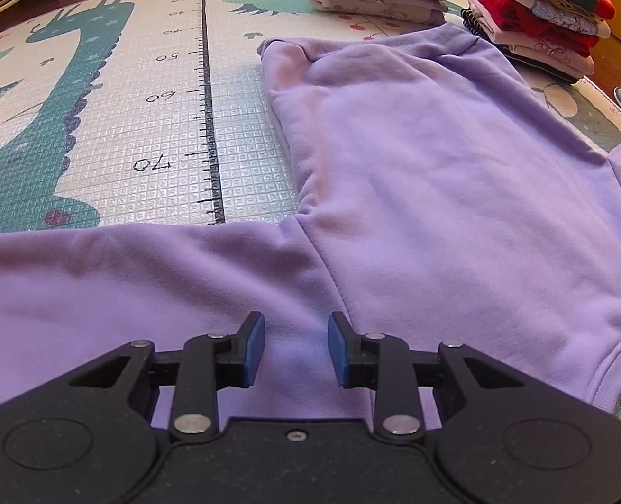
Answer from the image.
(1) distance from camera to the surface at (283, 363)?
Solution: 15.6 cm
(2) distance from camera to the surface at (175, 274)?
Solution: 17.5 cm
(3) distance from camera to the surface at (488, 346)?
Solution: 16.9 cm
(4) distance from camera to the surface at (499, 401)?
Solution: 6.4 cm
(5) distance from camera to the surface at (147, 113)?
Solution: 27.7 cm
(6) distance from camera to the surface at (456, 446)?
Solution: 5.4 cm
